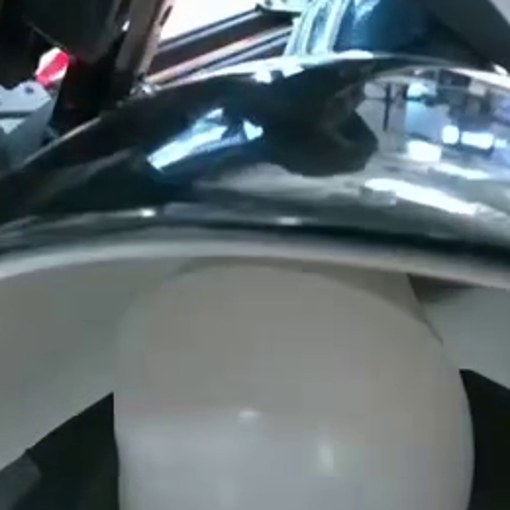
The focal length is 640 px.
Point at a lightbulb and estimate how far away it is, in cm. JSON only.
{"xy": [291, 442], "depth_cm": 7.3}
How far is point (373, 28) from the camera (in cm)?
14.1
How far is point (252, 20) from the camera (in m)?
0.662
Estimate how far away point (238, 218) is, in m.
0.069
